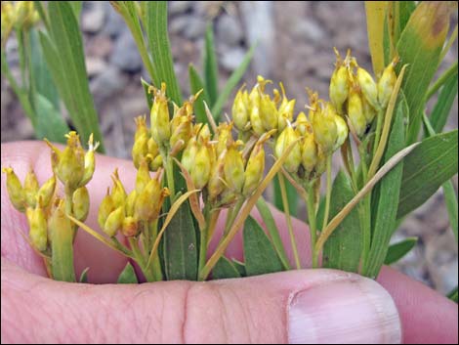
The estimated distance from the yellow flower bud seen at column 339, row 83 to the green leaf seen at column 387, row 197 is 0.018 metres.
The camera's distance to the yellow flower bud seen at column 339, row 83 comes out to 0.145 metres.
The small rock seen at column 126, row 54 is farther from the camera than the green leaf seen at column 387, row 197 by 0.188 metres.
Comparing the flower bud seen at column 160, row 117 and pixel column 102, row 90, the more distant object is pixel column 102, row 90.
